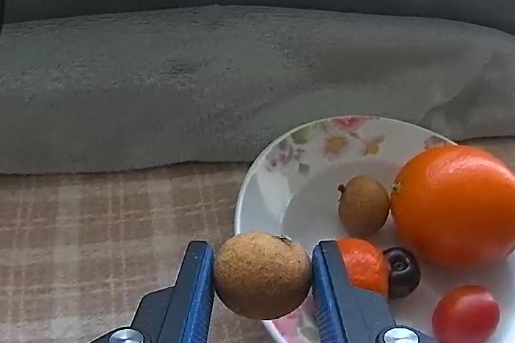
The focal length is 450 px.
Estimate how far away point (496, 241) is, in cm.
19.3
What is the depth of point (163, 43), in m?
0.221
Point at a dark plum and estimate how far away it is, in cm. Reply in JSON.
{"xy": [403, 271], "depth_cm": 19.5}
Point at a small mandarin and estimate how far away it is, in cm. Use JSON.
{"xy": [364, 264], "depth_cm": 17.4}
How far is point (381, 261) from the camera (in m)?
0.180
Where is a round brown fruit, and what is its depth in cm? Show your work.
Pixel: (262, 275)
Endpoints: (262, 231), (262, 320)
Size in pixels = 320 - 231 = 89 px
Real size: about 2.3 cm
Distance = focal length * real size / size in pixels = 450 * 2.3 / 89 = 11.6 cm
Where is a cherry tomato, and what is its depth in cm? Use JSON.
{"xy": [465, 316], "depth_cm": 17.9}
